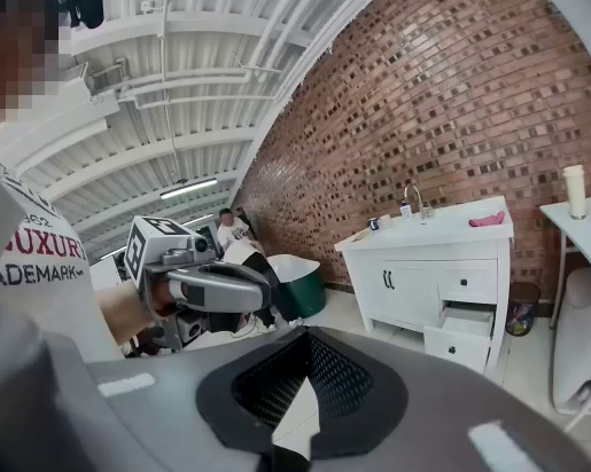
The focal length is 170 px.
Query: Ranking point (354, 328) and point (279, 148) by distance from the camera, which comes out farther? Answer in a sentence.
Result: Of point (354, 328) and point (279, 148), the one farther from the camera is point (279, 148).
Query: Tell me the distance from the viewpoint to point (264, 105). Answer in a sentence.
Result: The camera sees point (264, 105) at a depth of 2.45m.
Query: how much further is point (303, 187) than point (239, 274) from the cam
Answer in a sentence.
Result: Behind point (239, 274), at a greater camera distance, sits point (303, 187), by 2.02m.
